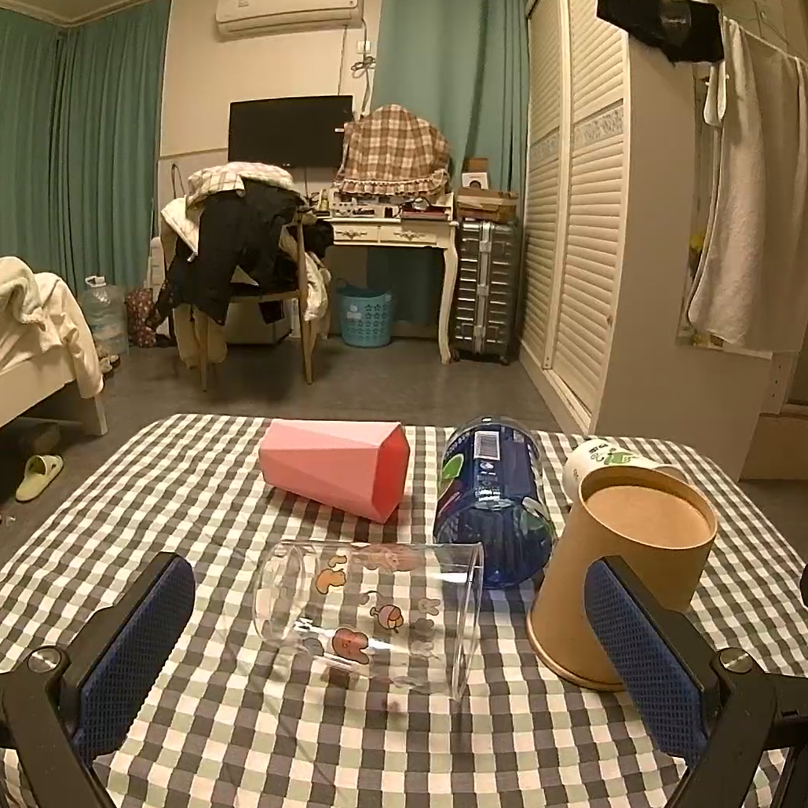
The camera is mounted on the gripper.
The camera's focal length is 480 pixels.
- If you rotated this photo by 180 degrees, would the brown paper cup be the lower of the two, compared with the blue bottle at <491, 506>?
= no
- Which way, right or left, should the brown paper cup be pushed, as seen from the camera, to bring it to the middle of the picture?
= left
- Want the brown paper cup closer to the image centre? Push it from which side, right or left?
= right
